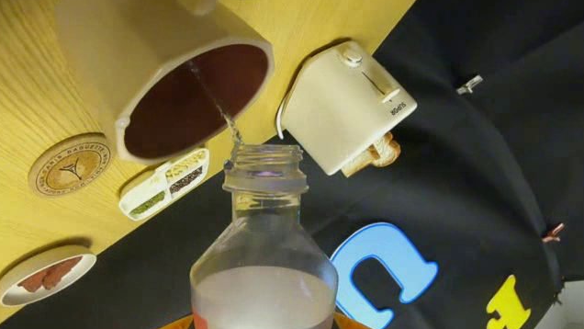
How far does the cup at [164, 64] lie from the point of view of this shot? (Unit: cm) 7.1 centimeters
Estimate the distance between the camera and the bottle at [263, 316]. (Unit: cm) 8.8 centimeters
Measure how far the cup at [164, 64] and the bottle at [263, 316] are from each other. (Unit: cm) 9.4 centimeters
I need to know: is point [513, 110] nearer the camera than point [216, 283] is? no
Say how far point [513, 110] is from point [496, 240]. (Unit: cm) 54.5 centimeters
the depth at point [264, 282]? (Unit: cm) 9.5 centimeters
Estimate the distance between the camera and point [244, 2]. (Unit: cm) 22.0 centimeters
